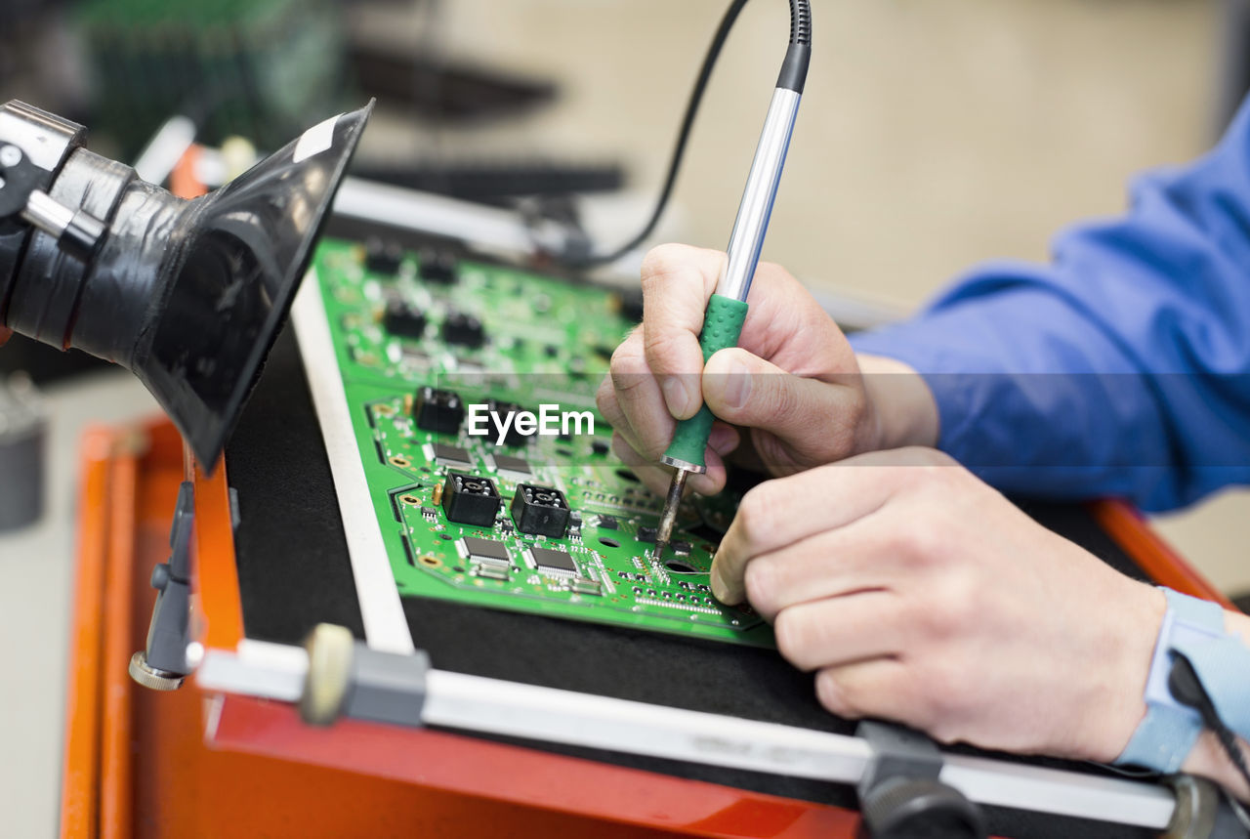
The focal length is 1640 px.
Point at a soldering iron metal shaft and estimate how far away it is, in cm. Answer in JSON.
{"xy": [732, 284], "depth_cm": 53.1}
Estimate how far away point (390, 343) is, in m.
0.65
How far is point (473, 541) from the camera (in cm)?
51.6
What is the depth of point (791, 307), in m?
0.57
